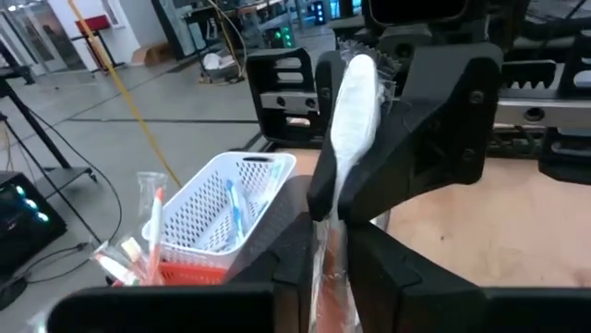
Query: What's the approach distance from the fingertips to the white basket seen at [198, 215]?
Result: Roughly 29.8 cm ahead of the tips.
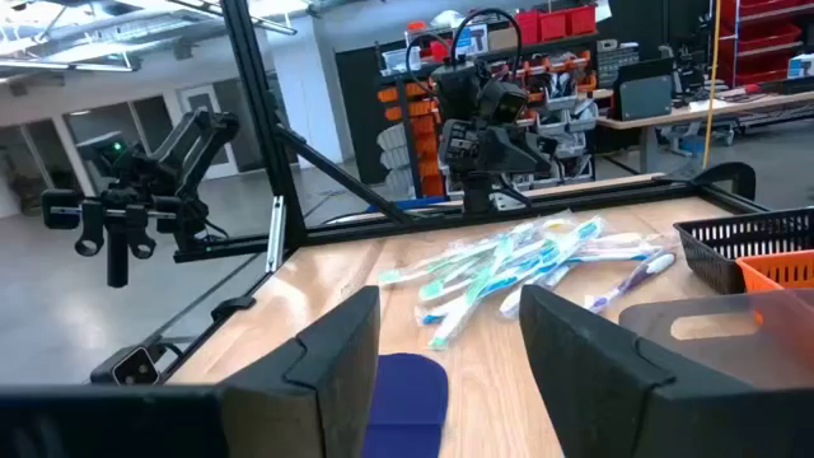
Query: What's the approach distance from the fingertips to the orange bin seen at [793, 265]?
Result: Roughly 22.5 cm ahead of the tips.
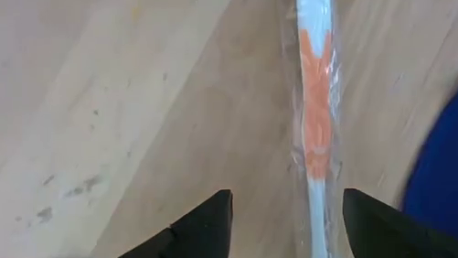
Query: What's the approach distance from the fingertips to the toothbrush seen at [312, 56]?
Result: Roughly 3.4 cm ahead of the tips.
